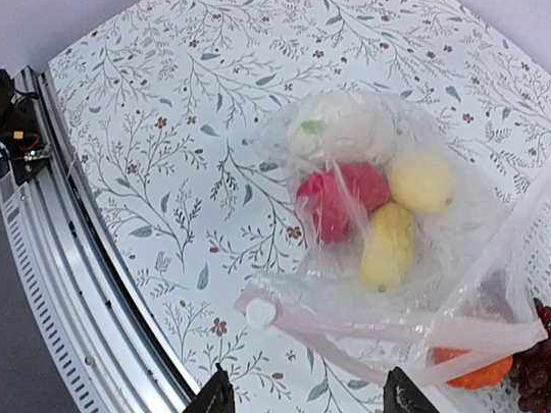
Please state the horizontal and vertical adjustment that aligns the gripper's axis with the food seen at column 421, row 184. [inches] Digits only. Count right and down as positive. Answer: (4.5, 1.1)
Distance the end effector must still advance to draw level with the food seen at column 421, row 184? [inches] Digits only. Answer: 9.2
